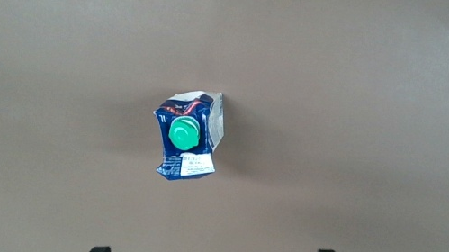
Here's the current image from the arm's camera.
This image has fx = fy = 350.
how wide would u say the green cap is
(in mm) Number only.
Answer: 32
